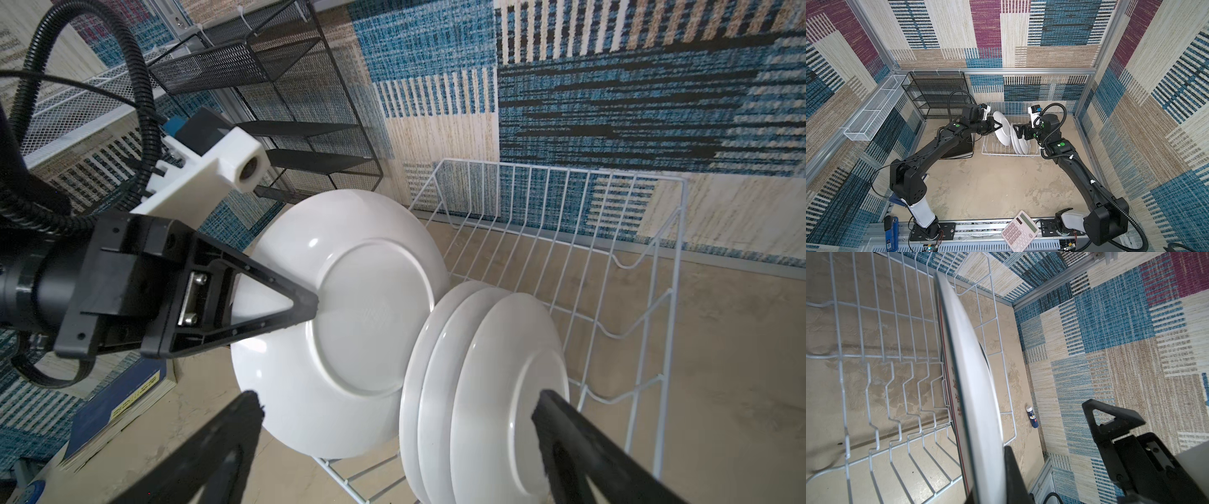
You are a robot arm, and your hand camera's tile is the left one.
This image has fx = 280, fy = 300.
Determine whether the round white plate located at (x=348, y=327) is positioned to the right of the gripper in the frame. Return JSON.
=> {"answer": false}
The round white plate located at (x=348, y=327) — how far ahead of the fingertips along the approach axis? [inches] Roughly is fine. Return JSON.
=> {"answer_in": 4}
